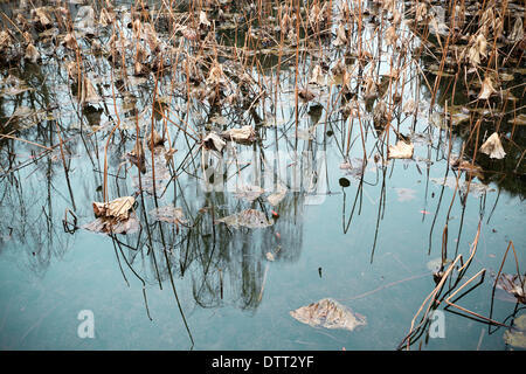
the floating debris at (329, 316) longest dimension (m): 0.3
lens-to-floating debris at (329, 316) distance (m): 3.0
